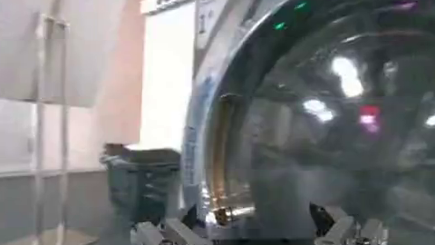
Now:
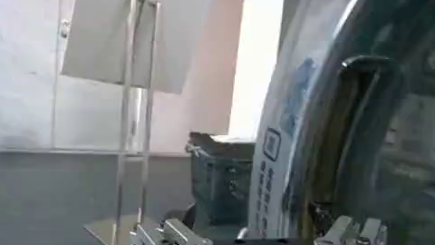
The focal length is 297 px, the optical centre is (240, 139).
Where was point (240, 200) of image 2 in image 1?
[157, 201]
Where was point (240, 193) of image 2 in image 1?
[156, 194]
